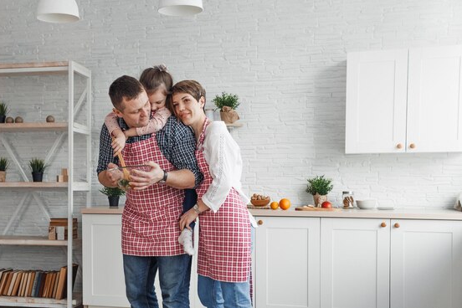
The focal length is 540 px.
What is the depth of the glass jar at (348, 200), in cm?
474.2
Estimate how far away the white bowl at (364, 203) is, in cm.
462.5
